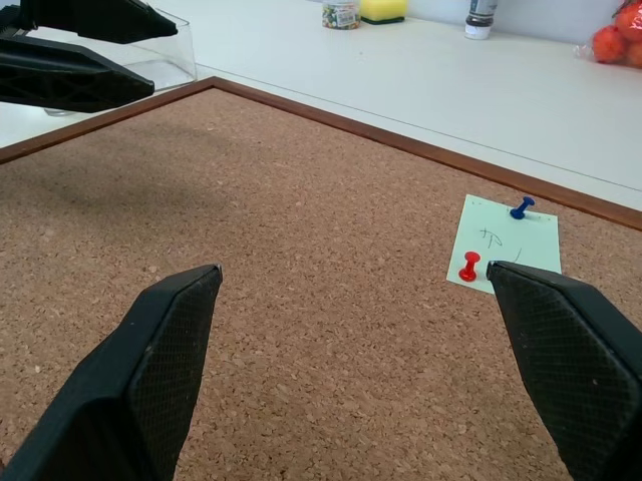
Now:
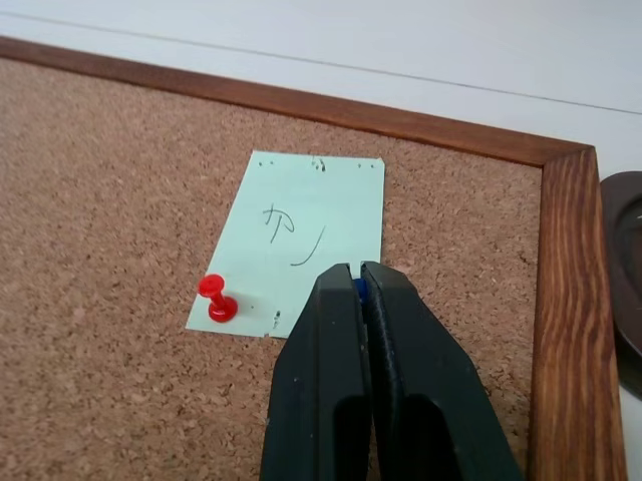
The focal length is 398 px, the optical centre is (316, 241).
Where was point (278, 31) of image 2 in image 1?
[457, 120]
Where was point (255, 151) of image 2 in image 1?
[468, 195]
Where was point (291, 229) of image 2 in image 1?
[500, 244]
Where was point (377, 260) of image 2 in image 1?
[559, 271]
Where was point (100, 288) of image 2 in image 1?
[390, 250]
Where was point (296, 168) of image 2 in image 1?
[496, 211]
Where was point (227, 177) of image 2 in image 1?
[452, 207]
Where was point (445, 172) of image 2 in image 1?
[601, 232]
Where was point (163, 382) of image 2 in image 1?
[439, 302]
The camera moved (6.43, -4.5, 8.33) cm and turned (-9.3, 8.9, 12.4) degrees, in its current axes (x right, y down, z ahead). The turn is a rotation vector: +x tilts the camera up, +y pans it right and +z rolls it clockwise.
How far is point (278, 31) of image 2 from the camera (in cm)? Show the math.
In image 1: (457, 120)
Lens distortion: small
Corrected for the turn = (457, 120) rotated by (9.3, -8.9, -12.4) degrees = (361, 29)
Disparity in x = 361 − 278 = 83 px
Pixels from centre = 361 − 316 = 45 px
Depth = (focal length × move right − pixels from centre × move ahead) / disparity = (398 × 6.43 − 45 × 8.33) / 83 = (2559.14 − 374.85) / 83 = 2184.29 / 83 = 26.3 cm
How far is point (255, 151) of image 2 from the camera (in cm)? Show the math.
In image 1: (468, 195)
Lens distortion: small
Corrected for the turn = (468, 195) rotated by (9.3, -8.9, -12.4) degrees = (385, 106)
Disparity in x = 385 − 255 = 130 px
Pixels from centre = 385 − 316 = 69 px
Depth = (focal length × move right − pixels from centre × move ahead) / disparity = (398 × 6.43 − 69 × 8.33) / 130 = (2559.14 − 574.77) / 130 = 1984.37 / 130 = 15.3 cm
